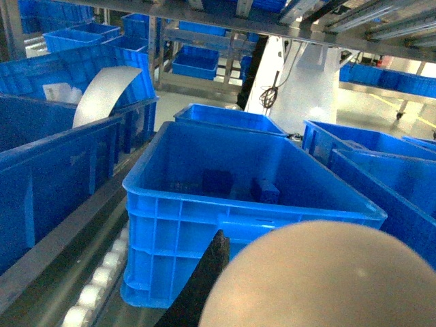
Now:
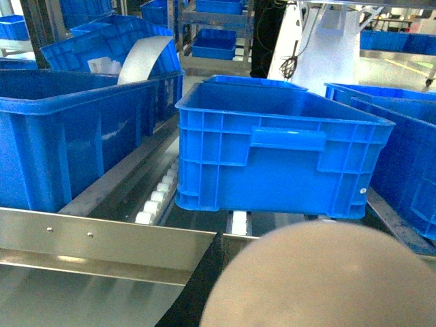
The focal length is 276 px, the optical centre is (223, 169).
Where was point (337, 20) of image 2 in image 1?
[318, 55]
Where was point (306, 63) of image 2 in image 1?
[287, 94]
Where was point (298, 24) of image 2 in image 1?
[279, 56]
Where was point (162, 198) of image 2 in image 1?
[107, 277]
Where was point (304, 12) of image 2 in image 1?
[287, 44]
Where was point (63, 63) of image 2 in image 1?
[13, 85]
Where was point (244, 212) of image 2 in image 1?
hidden
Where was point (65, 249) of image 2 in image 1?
out of view
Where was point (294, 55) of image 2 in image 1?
[275, 86]
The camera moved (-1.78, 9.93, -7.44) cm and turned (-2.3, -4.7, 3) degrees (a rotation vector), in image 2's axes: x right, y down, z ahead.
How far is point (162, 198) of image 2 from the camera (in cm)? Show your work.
Match in image 1: (107, 277)
Lens distortion: small
With the camera's turn undone = (107, 277) rotated by (2.3, 4.7, -3) degrees = (139, 267)
Parallax in y = 267 − 198 = 69 px
Pixels from centre = 267 − 169 = 98 px
Depth = (focal length × move down − pixels from centre × move ahead) ÷ parallax = (276 × 9.93 − 98 × (-7.44)) ÷ 69 = (2740.68 − (-729.12)) ÷ 69 = 3469.8 ÷ 69 = 50.3 cm
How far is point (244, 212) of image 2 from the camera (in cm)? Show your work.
Match in image 1: hidden, so can't triangulate
Depth by eye ≈ 45.3 cm
